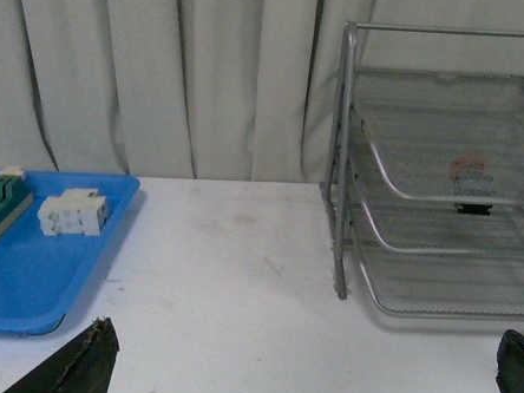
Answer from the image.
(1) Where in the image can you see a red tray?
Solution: I can't see the red tray here.
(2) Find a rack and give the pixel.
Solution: (346, 172)
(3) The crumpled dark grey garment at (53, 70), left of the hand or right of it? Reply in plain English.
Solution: The camera can't see the crumpled dark grey garment from here.
